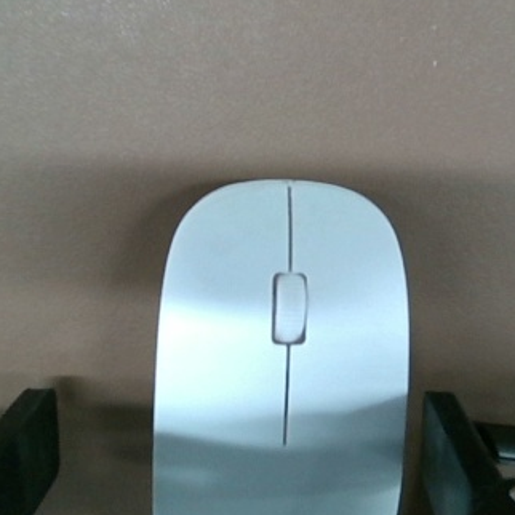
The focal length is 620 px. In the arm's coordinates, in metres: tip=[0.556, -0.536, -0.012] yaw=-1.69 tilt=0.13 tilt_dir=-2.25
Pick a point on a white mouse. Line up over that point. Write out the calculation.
White mouse: at (285, 355)
Going straight down, the gripper lands at: (241, 406)
Error right in the picture ~ 0.009 m
Error up in the picture ~ 0.025 m
Picture right, in the arm's axes = (cos(yaw), sin(yaw)) = (cos(-1.69), sin(-1.69)) = (-0.119, -0.993)
Picture up, in the arm's axes = (-sin(yaw), cos(yaw)) = (0.993, -0.119)
Move = error right * picture right + error up * picture up = 0.009 * (-0.119, -0.993) + 0.025 * (0.993, -0.119) = (0.024, -0.012) m
Target = tip + move = (0.556, -0.536) + (0.024, -0.012) = (0.580, -0.548) m
Length of the move = sqrt(0.024**2 + (-0.012)**2) = 0.027 m
Lined up before moving (within 0.02 m)? 0.027 >= 0.02, so no
